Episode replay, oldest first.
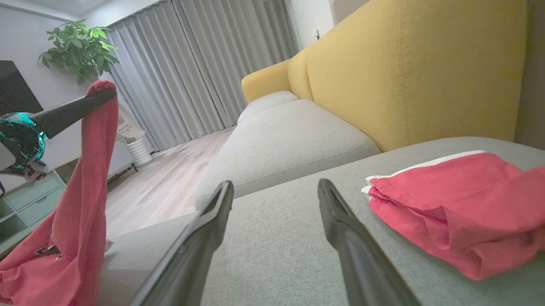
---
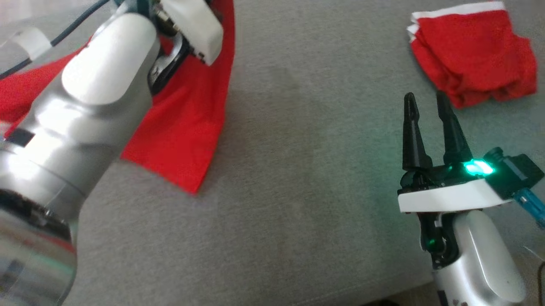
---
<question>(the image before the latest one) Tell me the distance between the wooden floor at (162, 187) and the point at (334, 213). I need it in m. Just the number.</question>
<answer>2.09</answer>
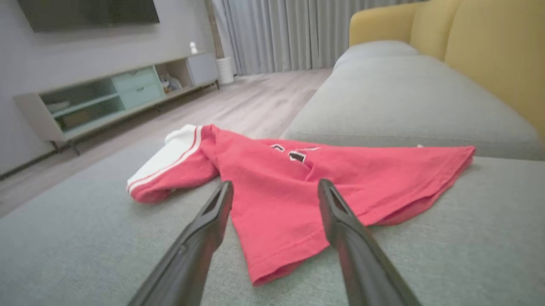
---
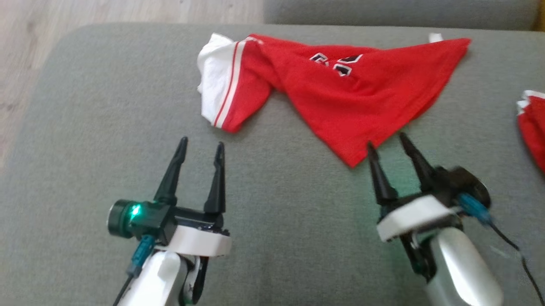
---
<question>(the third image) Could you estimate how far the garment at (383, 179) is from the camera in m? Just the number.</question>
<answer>0.25</answer>
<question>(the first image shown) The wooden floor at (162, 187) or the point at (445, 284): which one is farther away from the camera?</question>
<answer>wooden floor at (162, 187)</answer>
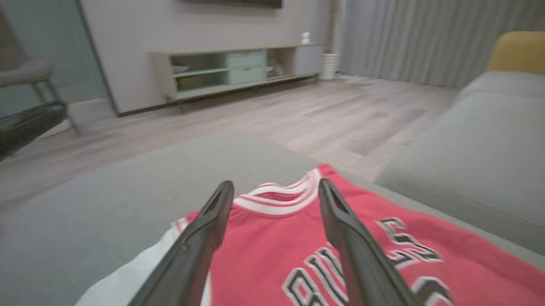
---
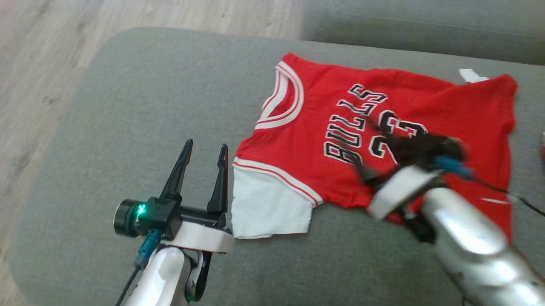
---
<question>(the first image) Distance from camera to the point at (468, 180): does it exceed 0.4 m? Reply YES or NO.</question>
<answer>NO</answer>
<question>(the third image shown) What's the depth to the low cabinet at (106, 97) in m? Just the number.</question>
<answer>1.74</answer>
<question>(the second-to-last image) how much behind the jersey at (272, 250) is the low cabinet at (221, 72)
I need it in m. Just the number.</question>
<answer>1.85</answer>
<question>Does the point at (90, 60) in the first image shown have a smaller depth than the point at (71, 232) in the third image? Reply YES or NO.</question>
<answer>NO</answer>
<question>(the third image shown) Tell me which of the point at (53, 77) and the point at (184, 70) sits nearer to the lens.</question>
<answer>point at (53, 77)</answer>
